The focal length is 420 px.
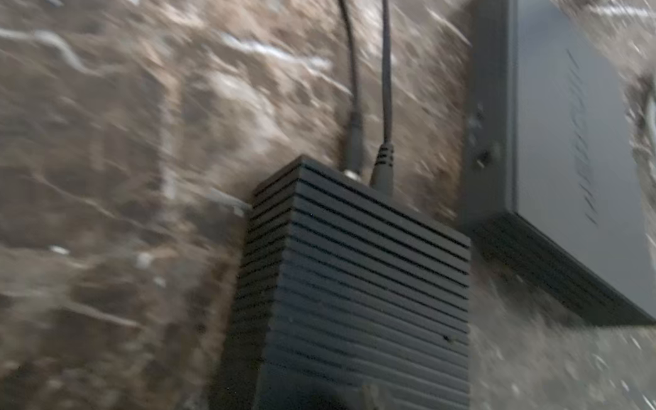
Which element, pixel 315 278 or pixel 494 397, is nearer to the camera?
pixel 315 278

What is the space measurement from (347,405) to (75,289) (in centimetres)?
6.8

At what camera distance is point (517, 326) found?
0.629 feet

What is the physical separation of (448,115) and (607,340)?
0.130m

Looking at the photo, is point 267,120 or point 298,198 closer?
point 298,198

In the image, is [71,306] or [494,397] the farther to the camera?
[494,397]

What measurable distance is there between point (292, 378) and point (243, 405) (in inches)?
0.44

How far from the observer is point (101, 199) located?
0.105m

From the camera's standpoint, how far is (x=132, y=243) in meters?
0.107

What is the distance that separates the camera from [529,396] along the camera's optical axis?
0.600 feet

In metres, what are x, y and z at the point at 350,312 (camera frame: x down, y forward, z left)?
(0.024, 0.107, -0.005)

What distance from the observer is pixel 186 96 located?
5.04 inches

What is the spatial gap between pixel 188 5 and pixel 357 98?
0.236 feet

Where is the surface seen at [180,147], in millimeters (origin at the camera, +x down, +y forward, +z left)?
(-16, 122, 45)

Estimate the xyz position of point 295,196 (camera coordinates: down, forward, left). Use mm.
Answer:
(-2, 107, 9)

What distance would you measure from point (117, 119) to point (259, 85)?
5.2cm

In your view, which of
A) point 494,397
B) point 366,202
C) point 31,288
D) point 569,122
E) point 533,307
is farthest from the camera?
point 569,122

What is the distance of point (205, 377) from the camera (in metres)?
0.110

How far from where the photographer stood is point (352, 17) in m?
0.189

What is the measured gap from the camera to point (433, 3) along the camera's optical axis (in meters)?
0.234

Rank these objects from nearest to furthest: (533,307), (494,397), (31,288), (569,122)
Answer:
1. (31,288)
2. (494,397)
3. (533,307)
4. (569,122)

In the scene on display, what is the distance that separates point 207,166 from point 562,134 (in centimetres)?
17.2

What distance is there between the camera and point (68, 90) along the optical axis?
0.107 metres
